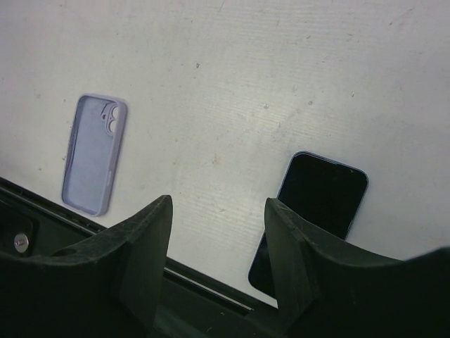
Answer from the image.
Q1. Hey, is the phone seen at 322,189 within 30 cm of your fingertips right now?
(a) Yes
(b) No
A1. a

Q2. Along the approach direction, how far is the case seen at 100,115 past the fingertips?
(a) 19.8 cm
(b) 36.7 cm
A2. a

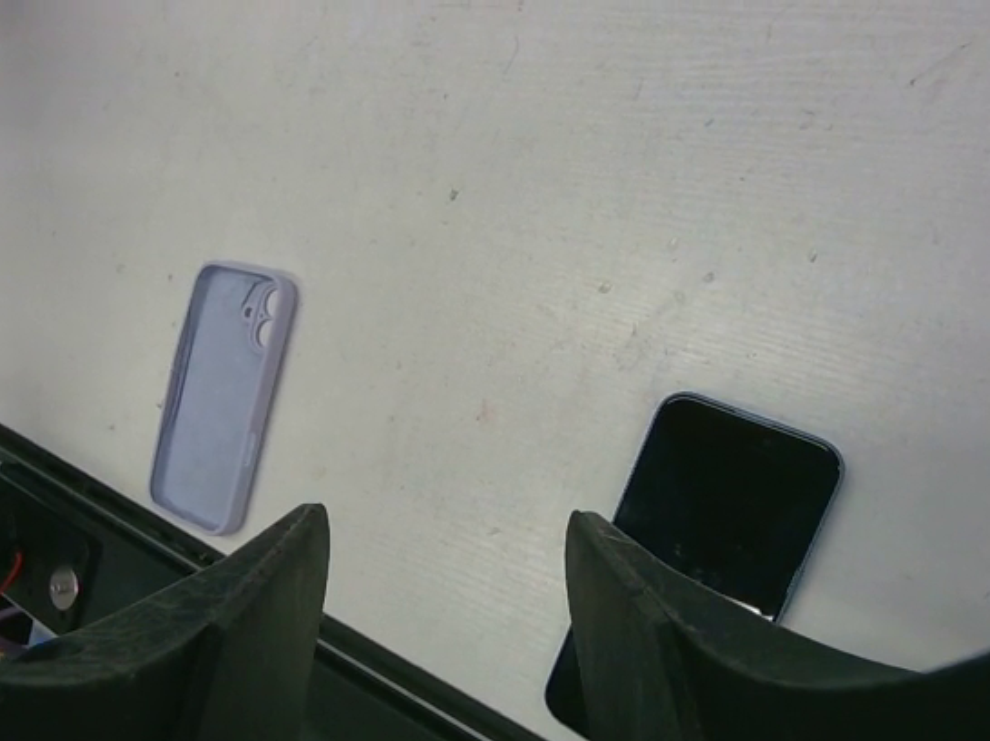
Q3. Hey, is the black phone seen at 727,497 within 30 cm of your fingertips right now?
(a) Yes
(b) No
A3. a

